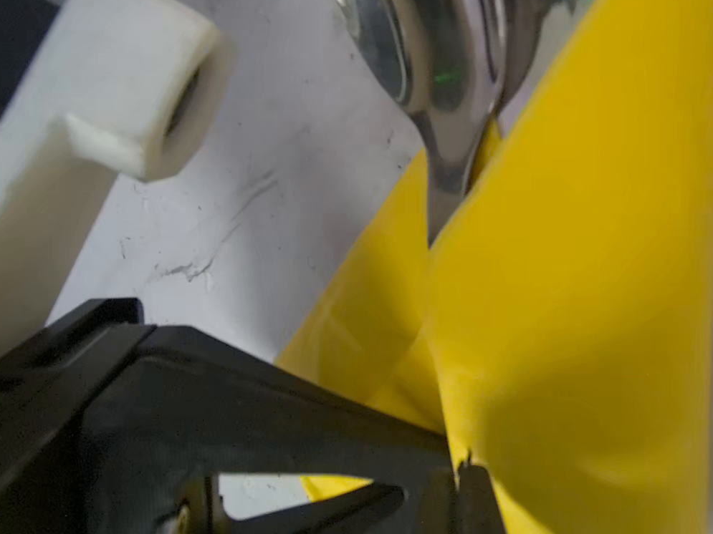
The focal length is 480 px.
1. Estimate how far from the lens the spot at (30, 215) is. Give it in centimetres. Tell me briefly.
In camera coordinates, the spot at (30, 215) has a depth of 10.1 centimetres.
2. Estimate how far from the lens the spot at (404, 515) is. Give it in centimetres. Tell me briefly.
In camera coordinates, the spot at (404, 515) has a depth of 12.3 centimetres.
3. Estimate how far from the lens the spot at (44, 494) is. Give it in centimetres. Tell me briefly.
In camera coordinates, the spot at (44, 494) has a depth of 9.1 centimetres.
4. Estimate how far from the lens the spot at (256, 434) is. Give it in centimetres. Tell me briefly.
In camera coordinates, the spot at (256, 434) has a depth of 10.6 centimetres.
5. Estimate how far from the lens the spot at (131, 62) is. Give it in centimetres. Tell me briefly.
In camera coordinates, the spot at (131, 62) has a depth of 9.0 centimetres.
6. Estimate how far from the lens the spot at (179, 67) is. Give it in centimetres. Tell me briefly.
In camera coordinates, the spot at (179, 67) has a depth of 9.1 centimetres.
